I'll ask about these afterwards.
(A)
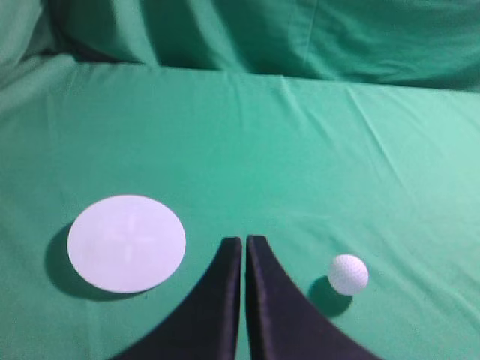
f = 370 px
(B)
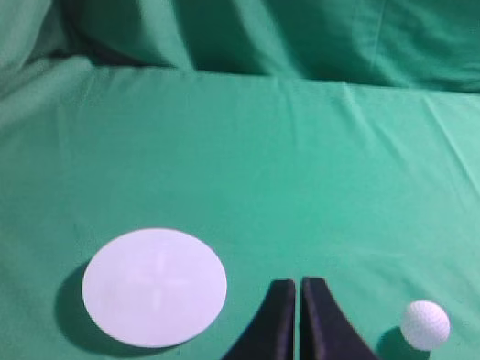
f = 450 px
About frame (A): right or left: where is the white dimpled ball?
Right

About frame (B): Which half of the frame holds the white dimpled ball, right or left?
Right

